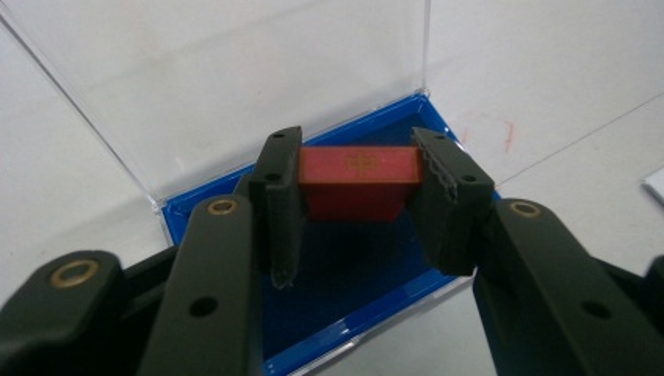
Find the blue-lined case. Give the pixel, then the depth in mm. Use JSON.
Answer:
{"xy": [353, 274], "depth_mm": 135}

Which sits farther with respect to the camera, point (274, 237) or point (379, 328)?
point (379, 328)

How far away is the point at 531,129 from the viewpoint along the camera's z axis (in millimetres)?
181

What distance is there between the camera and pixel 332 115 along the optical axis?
18.3 centimetres

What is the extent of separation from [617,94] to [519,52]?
0.191 ft

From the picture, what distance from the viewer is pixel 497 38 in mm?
206

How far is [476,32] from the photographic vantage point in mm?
208

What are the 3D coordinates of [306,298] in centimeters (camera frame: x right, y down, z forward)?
(-1.0, 4.3, 13.2)

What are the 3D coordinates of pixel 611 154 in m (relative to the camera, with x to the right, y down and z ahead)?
(0.145, -0.018, 0.175)

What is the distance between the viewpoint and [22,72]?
0.189 m

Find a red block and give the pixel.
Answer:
(359, 182)

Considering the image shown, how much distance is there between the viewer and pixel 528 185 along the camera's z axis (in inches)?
6.61

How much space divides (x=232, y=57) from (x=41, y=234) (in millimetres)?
130

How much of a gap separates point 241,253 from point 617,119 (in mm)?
217

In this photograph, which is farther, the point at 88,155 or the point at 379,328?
the point at 88,155

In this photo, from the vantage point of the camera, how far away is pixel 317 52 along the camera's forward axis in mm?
199

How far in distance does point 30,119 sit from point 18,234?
64 millimetres

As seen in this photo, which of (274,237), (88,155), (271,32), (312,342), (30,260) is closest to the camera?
(274,237)

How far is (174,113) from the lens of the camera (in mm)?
181
